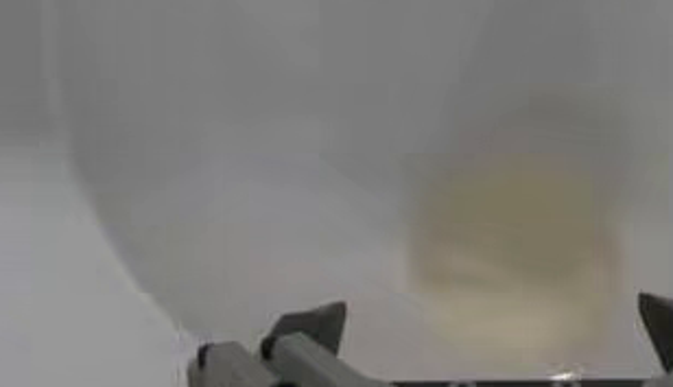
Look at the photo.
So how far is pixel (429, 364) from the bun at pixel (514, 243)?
about 5.7 cm
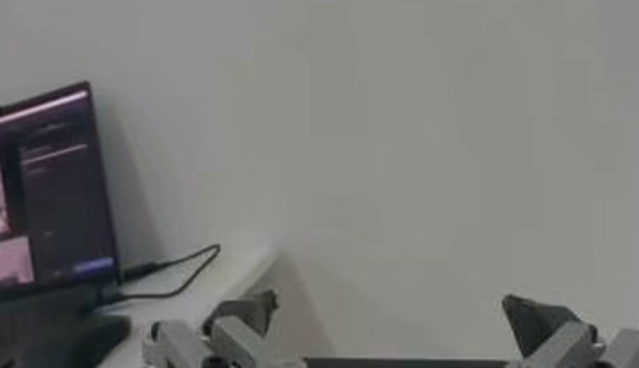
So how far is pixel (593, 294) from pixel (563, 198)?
about 11.6 cm
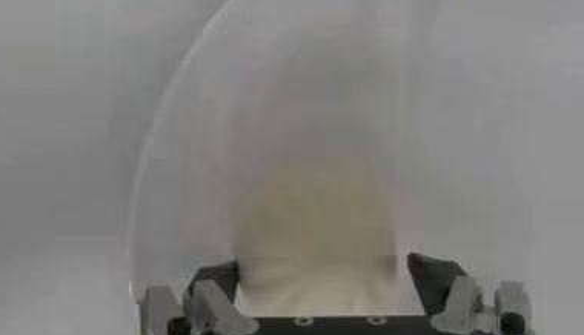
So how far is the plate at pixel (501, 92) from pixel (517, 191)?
about 5.5 cm
